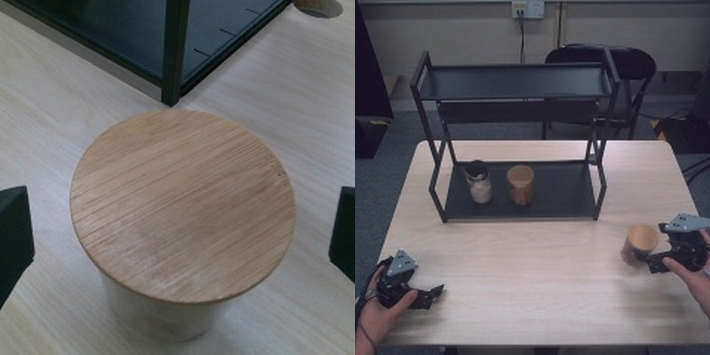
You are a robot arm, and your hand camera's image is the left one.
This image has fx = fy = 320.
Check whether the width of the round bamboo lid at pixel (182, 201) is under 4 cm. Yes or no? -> no
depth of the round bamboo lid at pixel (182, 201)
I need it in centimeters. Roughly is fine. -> 9
